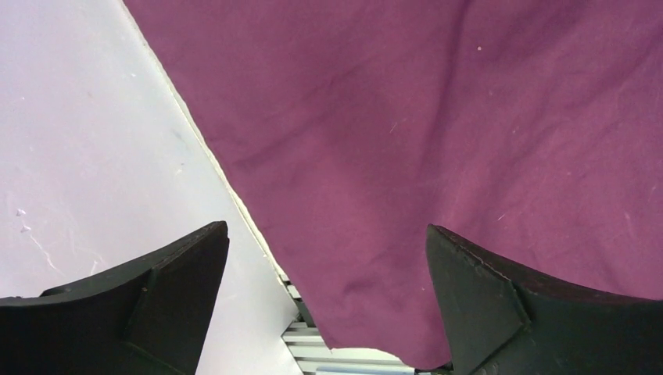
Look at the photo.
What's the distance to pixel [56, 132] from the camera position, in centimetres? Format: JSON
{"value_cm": 33.2}
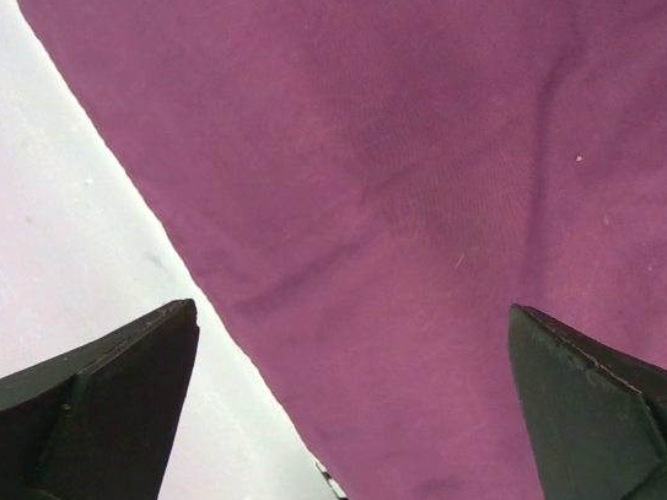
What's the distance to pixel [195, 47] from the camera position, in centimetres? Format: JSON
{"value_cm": 32.3}
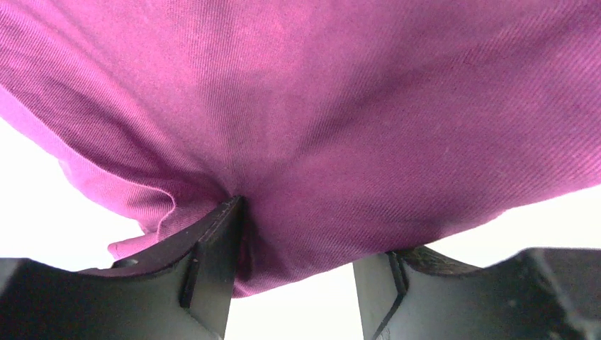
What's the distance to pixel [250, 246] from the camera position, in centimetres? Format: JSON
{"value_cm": 13.6}
